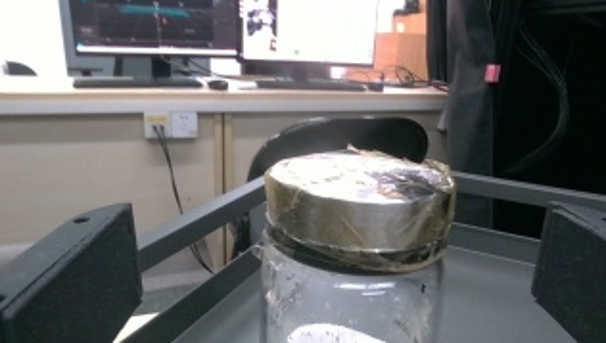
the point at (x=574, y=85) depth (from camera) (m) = 1.3
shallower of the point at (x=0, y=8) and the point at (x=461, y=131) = point at (x=461, y=131)
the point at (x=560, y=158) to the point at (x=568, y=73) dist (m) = 0.3
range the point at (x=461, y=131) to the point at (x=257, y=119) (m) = 0.7
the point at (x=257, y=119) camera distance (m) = 1.5
